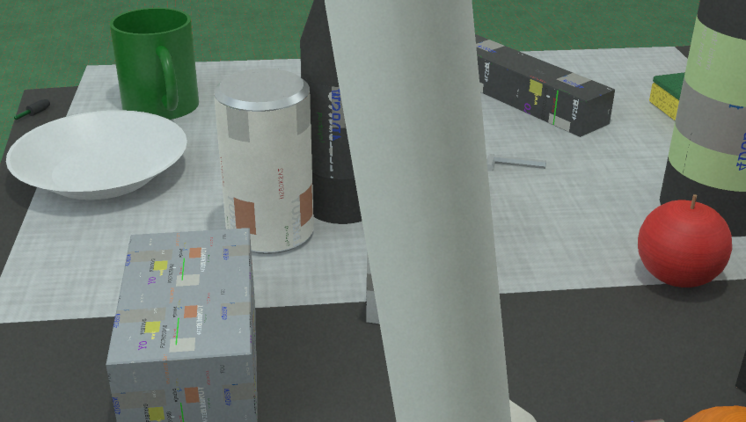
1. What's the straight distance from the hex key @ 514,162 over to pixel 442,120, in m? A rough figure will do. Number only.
0.55
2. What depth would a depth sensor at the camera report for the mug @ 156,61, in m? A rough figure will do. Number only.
0.82
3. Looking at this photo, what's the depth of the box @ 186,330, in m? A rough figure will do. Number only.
0.49
